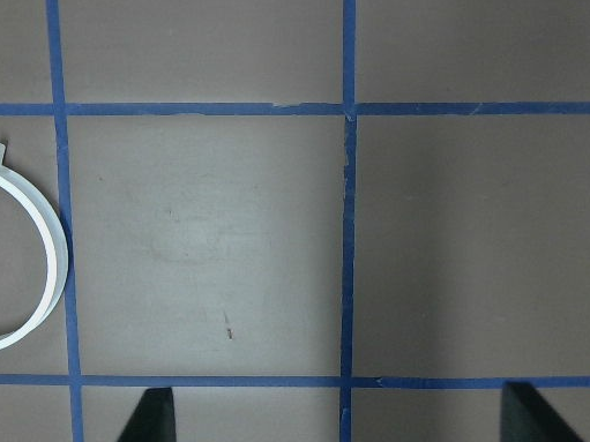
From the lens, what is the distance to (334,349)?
474mm

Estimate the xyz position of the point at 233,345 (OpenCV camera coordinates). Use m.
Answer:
(-0.054, 0.110, 0.475)

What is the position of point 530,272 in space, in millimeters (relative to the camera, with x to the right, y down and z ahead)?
(201, 44, 460)

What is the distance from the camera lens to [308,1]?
42.2cm

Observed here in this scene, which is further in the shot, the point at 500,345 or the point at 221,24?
the point at 500,345

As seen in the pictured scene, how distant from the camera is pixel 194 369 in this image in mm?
479

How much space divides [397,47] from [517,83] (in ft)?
0.335

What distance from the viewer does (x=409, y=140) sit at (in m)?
0.441

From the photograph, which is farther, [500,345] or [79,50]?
[500,345]

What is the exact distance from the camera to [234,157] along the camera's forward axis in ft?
1.460

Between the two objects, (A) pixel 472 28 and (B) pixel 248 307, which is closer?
(A) pixel 472 28

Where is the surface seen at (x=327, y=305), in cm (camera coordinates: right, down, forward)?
(2.8, 7.3, 46.7)

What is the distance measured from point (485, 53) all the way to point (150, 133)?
28.1 centimetres

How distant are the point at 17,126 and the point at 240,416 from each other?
0.315m

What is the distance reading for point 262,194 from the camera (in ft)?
1.478

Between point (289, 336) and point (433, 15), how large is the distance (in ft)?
0.964

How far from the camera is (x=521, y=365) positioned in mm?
475

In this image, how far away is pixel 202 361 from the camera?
0.478m

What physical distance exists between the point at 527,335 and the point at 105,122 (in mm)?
403

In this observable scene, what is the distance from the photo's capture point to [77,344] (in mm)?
476

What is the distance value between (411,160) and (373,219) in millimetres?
58
